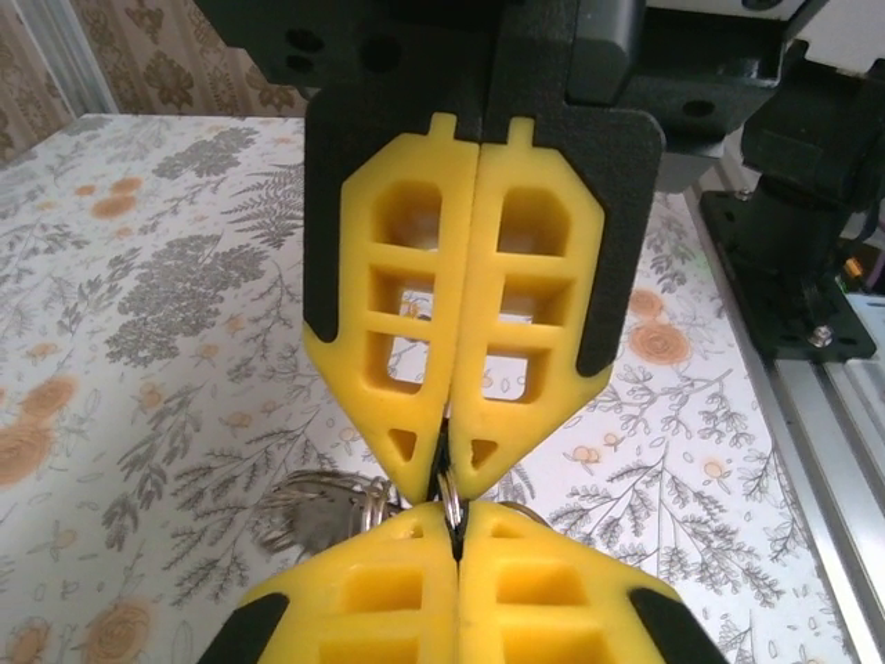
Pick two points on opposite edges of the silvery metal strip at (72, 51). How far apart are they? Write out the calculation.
True span ~ 5.5 cm
Edges: (48, 64), (89, 44)
Span in pixels = sqrt((89 - 48)**2 + (64 - 44)**2) = 46 px
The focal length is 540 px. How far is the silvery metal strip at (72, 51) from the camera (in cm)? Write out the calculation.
Distance from the camera = focal length * true span / span in pixels = 540 * 5.5 / 46 = 64.6 cm
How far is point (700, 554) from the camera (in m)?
0.255
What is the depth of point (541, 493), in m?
0.281
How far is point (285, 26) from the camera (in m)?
0.090
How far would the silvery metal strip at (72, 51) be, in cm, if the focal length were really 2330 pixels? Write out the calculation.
Distance from the camera = focal length * true span / span in pixels = 2330 * 5.5 / 46 = 278.6 cm
